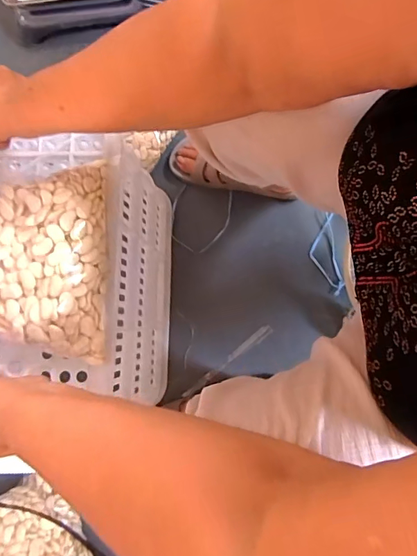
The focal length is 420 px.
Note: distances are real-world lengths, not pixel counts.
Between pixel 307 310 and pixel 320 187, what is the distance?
361mm

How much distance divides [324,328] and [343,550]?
56.5 centimetres

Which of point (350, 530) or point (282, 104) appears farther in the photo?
point (282, 104)

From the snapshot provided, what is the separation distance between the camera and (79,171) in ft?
1.518

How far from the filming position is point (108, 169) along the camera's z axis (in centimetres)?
48.7

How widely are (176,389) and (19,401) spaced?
1.454 feet

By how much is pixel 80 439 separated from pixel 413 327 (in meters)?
0.235

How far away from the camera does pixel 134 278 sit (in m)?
0.647

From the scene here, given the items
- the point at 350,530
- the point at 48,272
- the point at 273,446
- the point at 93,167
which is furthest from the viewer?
the point at 93,167

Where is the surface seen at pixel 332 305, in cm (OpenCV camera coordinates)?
(22.9, 4.8, 75.3)

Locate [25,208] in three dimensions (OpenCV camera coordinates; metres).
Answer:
(-0.191, -0.077, 0.463)

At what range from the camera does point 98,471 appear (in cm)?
28.7

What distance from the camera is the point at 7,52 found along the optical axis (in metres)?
0.848

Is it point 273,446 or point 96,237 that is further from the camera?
point 96,237

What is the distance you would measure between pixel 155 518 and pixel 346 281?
0.581m

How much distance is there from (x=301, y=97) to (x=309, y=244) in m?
0.478

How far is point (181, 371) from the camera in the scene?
0.771 metres

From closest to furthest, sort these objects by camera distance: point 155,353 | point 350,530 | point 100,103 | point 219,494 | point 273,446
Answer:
point 350,530
point 219,494
point 273,446
point 100,103
point 155,353

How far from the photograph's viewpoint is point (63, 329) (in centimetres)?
42.9

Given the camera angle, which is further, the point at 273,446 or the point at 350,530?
the point at 273,446

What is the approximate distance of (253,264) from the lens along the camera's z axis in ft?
2.557

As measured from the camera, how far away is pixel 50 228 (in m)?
0.434

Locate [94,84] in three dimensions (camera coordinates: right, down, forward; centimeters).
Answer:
(-9.3, -16.2, 34.4)
